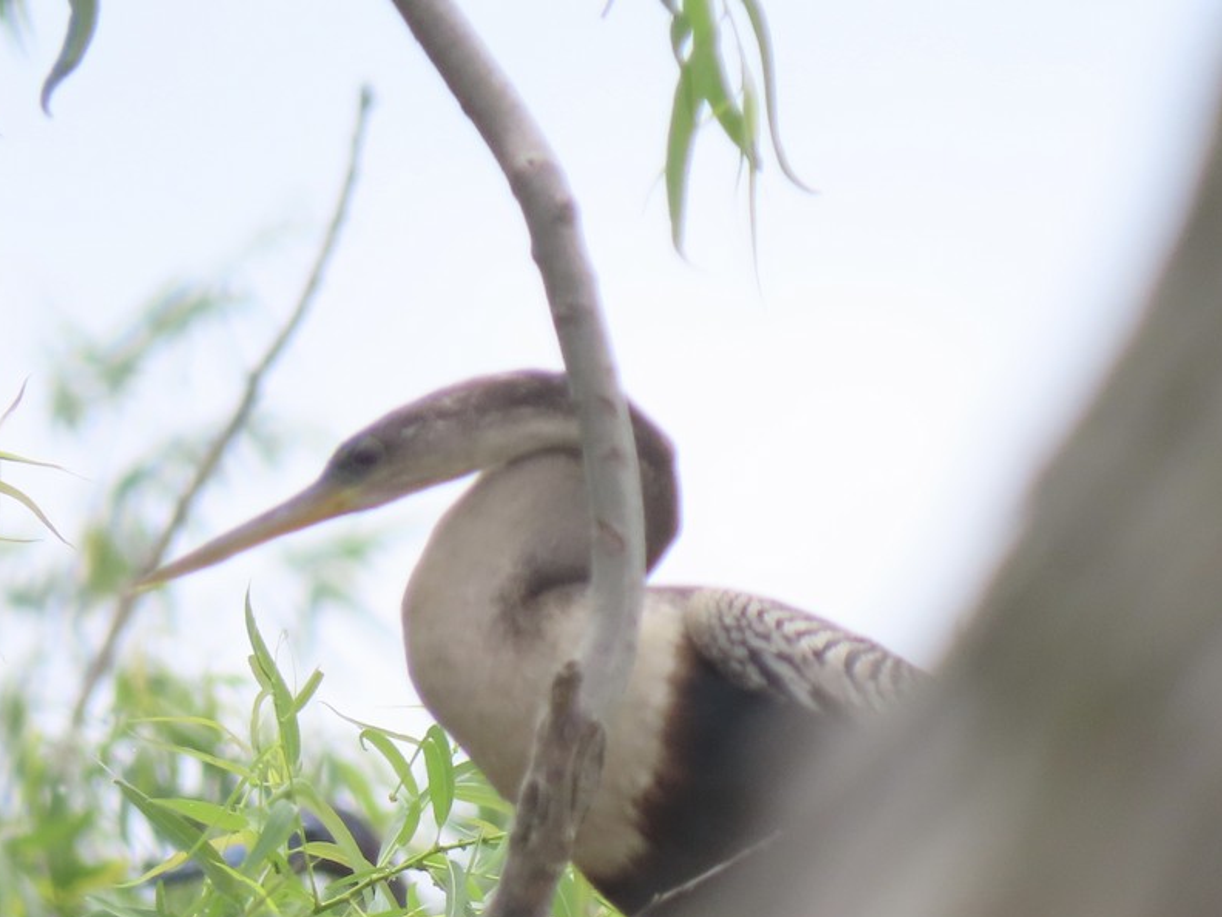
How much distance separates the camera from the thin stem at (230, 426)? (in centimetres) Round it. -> 121
